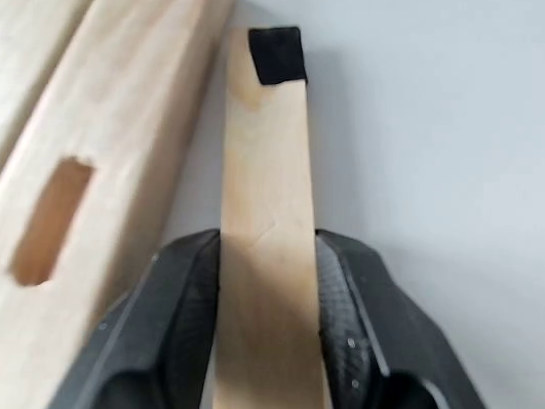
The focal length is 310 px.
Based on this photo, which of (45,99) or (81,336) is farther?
(45,99)

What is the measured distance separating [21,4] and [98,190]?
0.280 ft

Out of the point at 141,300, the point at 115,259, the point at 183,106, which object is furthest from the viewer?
the point at 183,106

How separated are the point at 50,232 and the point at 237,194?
5.3cm

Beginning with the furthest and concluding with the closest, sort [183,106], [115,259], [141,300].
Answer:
[183,106], [115,259], [141,300]

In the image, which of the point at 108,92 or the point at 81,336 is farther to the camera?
the point at 108,92

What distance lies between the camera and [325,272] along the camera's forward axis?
7.9 centimetres

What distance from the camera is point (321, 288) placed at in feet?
0.264

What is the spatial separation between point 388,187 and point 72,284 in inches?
3.95

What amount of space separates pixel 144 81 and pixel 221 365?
88 mm

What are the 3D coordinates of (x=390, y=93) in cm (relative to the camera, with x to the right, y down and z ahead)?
(4.5, -4.2, 12.4)

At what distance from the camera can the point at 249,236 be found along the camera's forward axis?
0.091m

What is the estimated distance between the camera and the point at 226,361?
7.6 centimetres

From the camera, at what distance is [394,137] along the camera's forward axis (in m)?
0.117

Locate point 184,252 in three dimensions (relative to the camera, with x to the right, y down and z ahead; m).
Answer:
(-0.021, 0.012, 0.074)

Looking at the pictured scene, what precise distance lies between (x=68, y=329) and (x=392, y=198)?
0.103m

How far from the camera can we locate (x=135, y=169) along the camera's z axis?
0.291 feet

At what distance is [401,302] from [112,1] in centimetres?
13.3

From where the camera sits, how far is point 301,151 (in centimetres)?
10.3

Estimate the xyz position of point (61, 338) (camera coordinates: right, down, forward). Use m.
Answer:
(-0.051, 0.032, 0.071)

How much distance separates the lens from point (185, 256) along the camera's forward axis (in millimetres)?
72

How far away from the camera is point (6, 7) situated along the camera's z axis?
11.4cm

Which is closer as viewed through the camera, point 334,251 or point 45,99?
point 334,251
